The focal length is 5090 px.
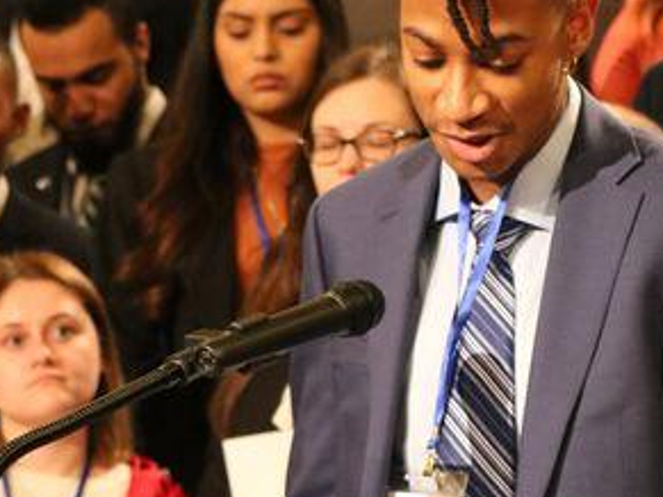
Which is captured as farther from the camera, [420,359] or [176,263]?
[176,263]

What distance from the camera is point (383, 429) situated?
5.00 metres

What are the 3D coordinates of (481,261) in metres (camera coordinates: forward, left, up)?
(5.09, -0.15, -0.01)

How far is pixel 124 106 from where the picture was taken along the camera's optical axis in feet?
38.0

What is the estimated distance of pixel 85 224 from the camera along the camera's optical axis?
1110 cm

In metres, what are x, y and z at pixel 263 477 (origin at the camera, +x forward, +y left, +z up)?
(7.96, 0.11, -0.36)

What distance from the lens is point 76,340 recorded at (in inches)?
349

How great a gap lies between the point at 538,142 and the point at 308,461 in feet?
1.38

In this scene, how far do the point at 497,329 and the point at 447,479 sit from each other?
17 cm

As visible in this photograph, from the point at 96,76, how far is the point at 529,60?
6.63m

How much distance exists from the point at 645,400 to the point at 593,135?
37 centimetres

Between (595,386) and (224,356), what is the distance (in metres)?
0.66

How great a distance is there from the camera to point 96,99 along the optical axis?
1154cm

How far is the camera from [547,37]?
16.4ft

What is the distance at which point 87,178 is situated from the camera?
11496 mm

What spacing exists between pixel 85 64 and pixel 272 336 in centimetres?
712

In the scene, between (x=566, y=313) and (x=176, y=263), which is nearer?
(x=566, y=313)

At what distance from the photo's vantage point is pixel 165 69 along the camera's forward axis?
12.3m

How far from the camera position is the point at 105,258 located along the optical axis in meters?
10.4

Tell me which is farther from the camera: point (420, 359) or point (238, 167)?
point (238, 167)

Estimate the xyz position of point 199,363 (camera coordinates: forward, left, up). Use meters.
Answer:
(4.36, 0.11, -0.10)
